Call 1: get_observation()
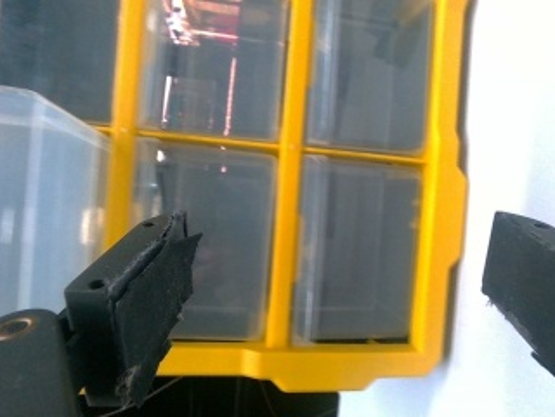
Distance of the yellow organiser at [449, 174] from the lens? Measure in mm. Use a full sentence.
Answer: The yellow organiser at [449, 174] appears at a camera distance of 233 mm.
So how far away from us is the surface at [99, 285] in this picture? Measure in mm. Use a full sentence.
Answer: The z-distance from the camera to the surface at [99, 285] is 70 mm.
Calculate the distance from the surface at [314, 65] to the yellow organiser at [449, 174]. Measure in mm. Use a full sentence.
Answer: As the crow flies, the surface at [314, 65] to the yellow organiser at [449, 174] is 109 mm.
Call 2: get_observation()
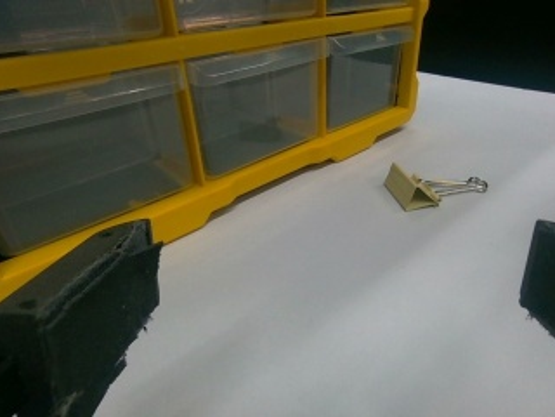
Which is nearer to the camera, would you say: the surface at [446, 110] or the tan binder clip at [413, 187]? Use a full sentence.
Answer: Comparing how far the surface at [446, 110] and the tan binder clip at [413, 187] are from the camera, the nearer is the tan binder clip at [413, 187].
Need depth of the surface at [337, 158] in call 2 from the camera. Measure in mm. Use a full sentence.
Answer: The z-distance from the camera to the surface at [337, 158] in call 2 is 340 mm.
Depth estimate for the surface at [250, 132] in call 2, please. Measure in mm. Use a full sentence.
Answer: Seen from the camera, the surface at [250, 132] in call 2 lies at a depth of 281 mm.
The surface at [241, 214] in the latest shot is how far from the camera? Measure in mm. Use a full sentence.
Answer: Along the camera's viewing axis, the surface at [241, 214] in the latest shot is 280 mm out.
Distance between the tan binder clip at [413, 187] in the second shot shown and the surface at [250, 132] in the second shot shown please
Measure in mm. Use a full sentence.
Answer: The segment joining the tan binder clip at [413, 187] in the second shot shown and the surface at [250, 132] in the second shot shown has a length of 126 mm.
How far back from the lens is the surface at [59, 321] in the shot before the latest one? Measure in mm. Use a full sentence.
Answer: The camera sees the surface at [59, 321] in the shot before the latest one at a depth of 69 mm.
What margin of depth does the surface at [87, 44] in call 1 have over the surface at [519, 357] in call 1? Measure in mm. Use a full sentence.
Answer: The difference in camera distance, the surface at [87, 44] in call 1 minus the surface at [519, 357] in call 1, is 38 mm.
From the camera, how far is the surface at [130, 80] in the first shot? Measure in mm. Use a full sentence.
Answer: The surface at [130, 80] in the first shot has a depth from the camera of 215 mm.
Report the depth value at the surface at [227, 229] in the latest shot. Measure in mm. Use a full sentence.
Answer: The photo places the surface at [227, 229] in the latest shot at a depth of 265 mm.
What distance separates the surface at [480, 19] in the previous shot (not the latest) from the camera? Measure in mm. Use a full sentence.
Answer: The camera is separated from the surface at [480, 19] in the previous shot (not the latest) by 230 mm.
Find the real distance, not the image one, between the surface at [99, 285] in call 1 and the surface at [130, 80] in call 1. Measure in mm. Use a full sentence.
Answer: The surface at [99, 285] in call 1 and the surface at [130, 80] in call 1 are 175 mm apart.
